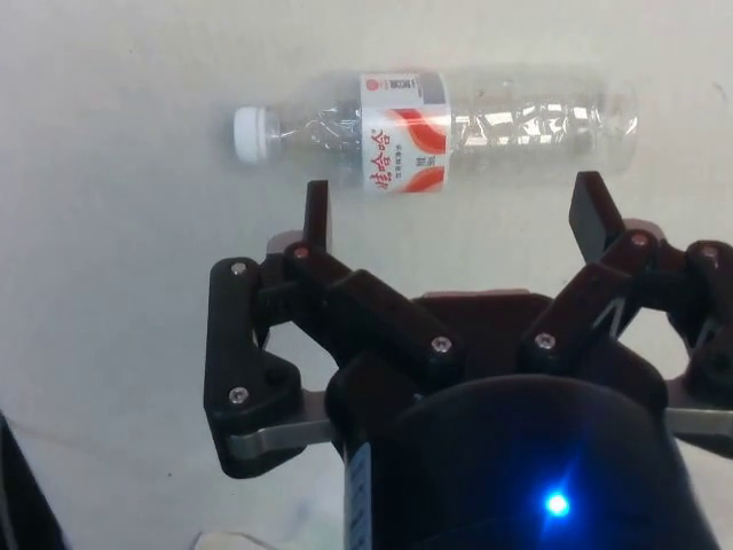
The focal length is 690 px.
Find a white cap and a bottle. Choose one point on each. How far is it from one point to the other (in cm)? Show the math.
White cap: at (250, 119), depth ≈ 39.4 cm
Bottle: at (414, 131), depth ≈ 37.8 cm
Gap across the image ≈ 9.2 cm
Depth gap = 39.4 - 37.8 = 1.6 cm
Straight-line distance = √(gap across the image² + depth gap²) = √(9.2² + 1.6²) = 9.3 cm
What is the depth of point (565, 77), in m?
0.423
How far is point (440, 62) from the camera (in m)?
0.416
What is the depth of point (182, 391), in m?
0.573
